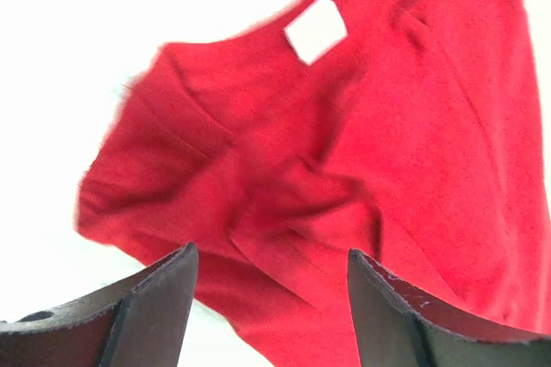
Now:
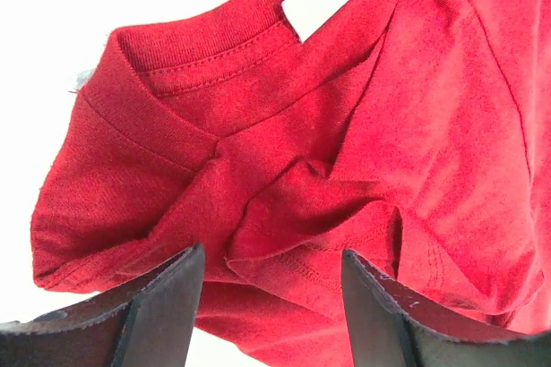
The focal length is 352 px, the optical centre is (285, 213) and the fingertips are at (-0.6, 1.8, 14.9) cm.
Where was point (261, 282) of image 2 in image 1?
[260, 262]
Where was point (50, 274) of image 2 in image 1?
[88, 226]
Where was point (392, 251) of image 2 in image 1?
[373, 248]
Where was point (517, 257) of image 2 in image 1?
[491, 266]
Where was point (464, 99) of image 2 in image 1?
[436, 119]
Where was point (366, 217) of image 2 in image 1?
[351, 213]
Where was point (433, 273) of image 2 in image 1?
[412, 273]
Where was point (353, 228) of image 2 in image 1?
[340, 223]
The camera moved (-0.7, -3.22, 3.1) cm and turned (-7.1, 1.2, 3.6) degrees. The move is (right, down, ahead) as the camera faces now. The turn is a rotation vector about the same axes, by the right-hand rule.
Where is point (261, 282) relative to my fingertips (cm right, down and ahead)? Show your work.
In image 1: (260, 262)
Lens distortion: small
Corrected for the turn = (260, 262) rotated by (7.1, -1.2, -3.6) degrees = (255, 220)
Shift in y = 220 − 282 = -62 px
Pixels from centre = 220 − 213 = 7 px
Depth = (focal length × move down − pixels from centre × move ahead) / shift = (352 × (-3.22) − 7 × 3.1) / (-62) = (-1133.44 − 21.7) / (-62) = -1155.14 / (-62) = 18.6 cm
Right of the camera = (x − centre x) × depth / focal length = (261 − 285) × 18.6 / 352 = -1.3 cm
Down from the camera = (y − centre y) × depth / focal length = (282 − 213) × 18.6 / 352 = 3.6 cm
From the fingertips = (right, down, depth) − fingertips = (-1.3, 3.6, 18.6) − (-0.6, 1.8, 14.9) = (-0.7, 1.8, 3.7) cm
Would closing now pinch that exact spot? no
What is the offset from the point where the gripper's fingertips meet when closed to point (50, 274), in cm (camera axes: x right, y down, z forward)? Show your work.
In image 1: (88, 226)
Lens distortion: small
Corrected for the turn = (88, 226) rotated by (7.1, -1.2, -3.6) degrees = (78, 195)
Shift in y = 195 − 274 = -79 px
Pixels from centre = 195 − 213 = -18 px
Depth = (focal length × move down − pixels from centre × move ahead) / shift = (352 × (-3.22) − (-18) × 3.1) / (-79) = (-1133.44 − (-55.8)) / (-79) = -1077.64 / (-79) = 13.6 cm
Right of the camera = (x − centre x) × depth / focal length = (50 − 285) × 13.6 / 352 = -9.1 cm
Down from the camera = (y − centre y) × depth / focal length = (274 − 213) × 13.6 / 352 = 2.4 cm
From the fingertips = (right, down, depth) − fingertips = (-9.1, 2.4, 13.6) − (-0.6, 1.8, 14.9) = (-8.5, 0.6, -1.3) cm
Would closing now pinch that exact spot? no
